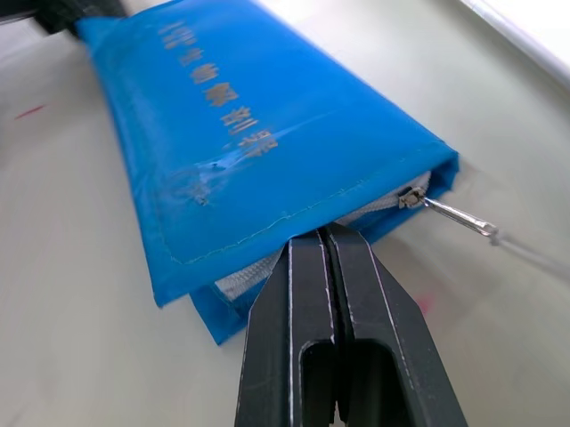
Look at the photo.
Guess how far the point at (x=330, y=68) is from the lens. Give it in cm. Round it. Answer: 13 cm
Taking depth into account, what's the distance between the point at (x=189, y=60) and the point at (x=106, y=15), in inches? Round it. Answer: 3 in
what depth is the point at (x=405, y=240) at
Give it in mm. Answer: 99 mm
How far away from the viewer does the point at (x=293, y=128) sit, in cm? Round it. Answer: 11 cm
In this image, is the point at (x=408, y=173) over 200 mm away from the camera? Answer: No
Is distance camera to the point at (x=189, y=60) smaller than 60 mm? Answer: No
